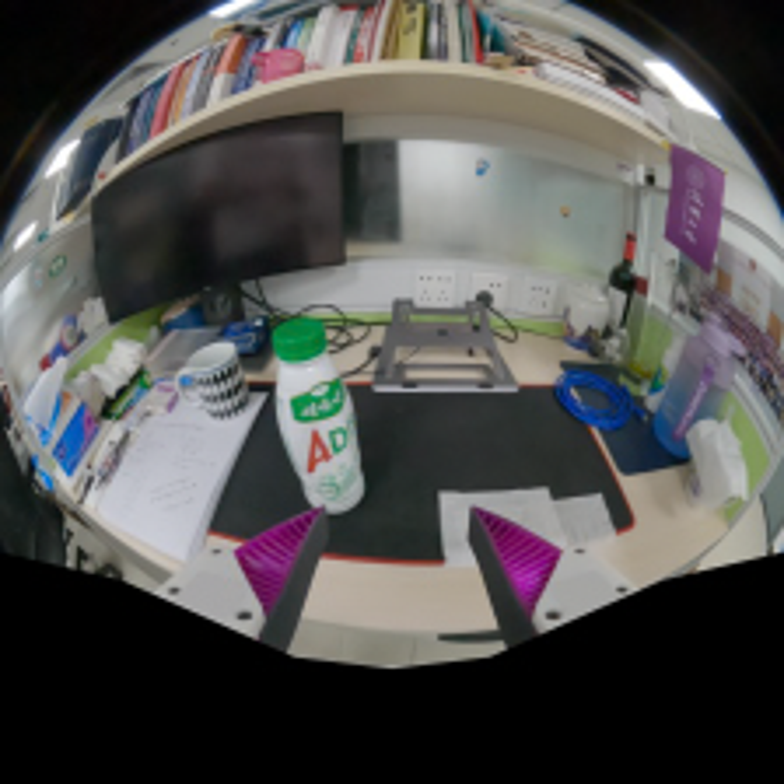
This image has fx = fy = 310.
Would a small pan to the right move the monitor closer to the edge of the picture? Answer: yes
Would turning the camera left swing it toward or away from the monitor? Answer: toward
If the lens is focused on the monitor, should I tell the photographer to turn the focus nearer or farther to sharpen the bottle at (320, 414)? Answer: nearer
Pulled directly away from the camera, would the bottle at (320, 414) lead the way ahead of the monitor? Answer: no
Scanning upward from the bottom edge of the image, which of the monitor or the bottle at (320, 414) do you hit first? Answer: the bottle
